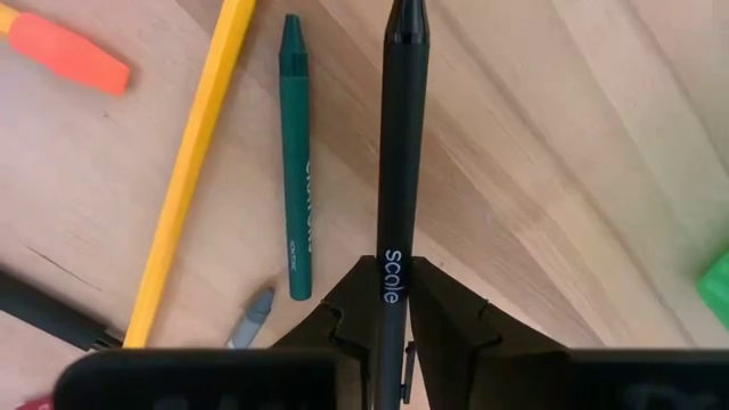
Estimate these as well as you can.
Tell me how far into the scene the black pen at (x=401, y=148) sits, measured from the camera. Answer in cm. 8.6 cm
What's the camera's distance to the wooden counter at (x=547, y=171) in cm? 11.7 cm
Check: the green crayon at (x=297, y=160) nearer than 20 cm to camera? yes
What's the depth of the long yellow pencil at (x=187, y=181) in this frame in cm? 10.8 cm
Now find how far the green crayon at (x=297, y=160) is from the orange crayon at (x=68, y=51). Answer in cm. 6.4 cm
